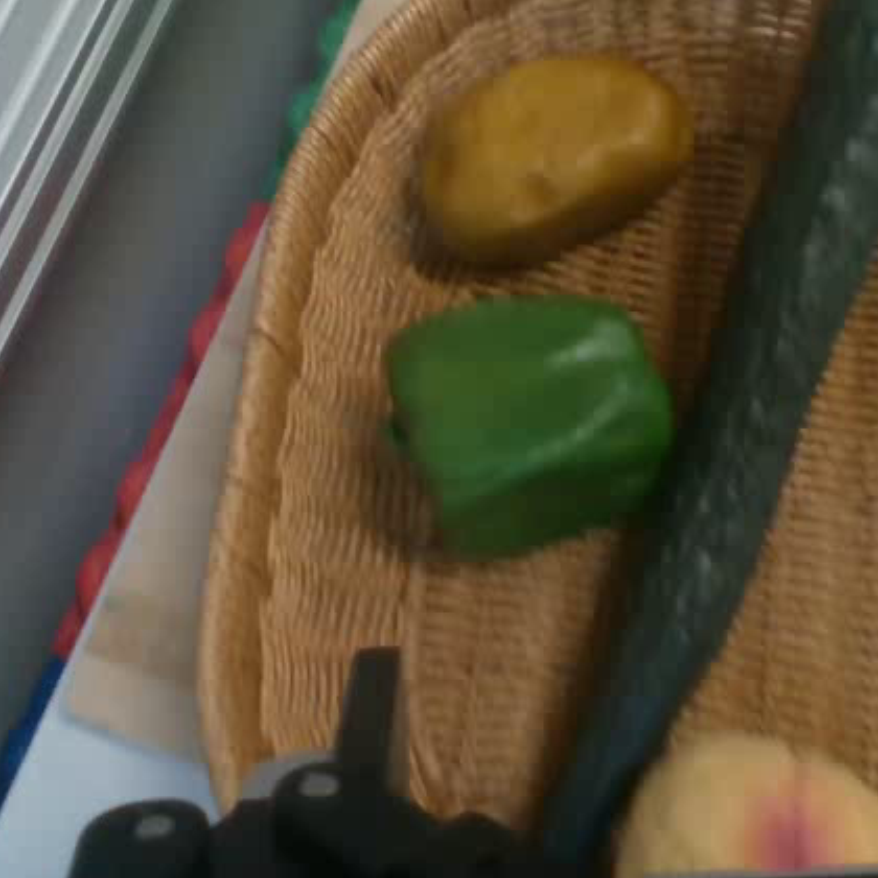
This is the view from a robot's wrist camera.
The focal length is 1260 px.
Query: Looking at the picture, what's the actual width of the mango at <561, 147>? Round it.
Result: 6 cm
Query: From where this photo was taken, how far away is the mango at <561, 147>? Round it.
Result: 40 cm
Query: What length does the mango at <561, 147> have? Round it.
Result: 9 cm
